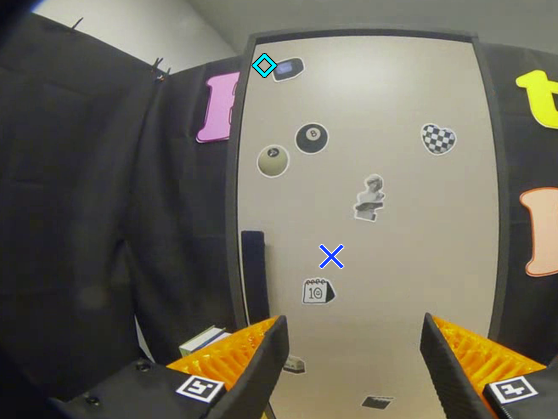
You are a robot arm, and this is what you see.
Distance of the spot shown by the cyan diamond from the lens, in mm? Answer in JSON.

{"estimate_mm": 362}

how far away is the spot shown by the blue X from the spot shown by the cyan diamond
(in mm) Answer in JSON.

{"estimate_mm": 321}

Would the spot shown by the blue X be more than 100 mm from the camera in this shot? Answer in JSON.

{"estimate": true}

